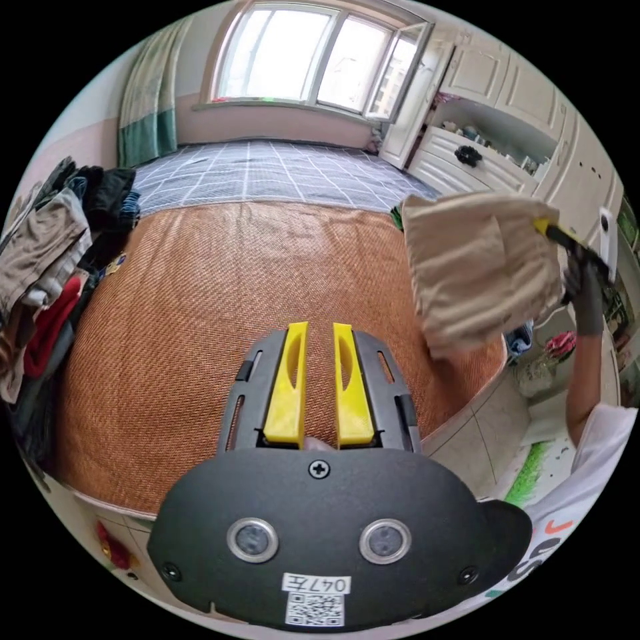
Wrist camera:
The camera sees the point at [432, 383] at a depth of five hundred fifty-five millimetres.
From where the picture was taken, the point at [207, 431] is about three hundred thirty-seven millimetres away.
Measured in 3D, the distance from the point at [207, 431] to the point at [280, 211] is one thousand twenty-five millimetres.
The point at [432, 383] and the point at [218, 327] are six hundred ninety-five millimetres apart.
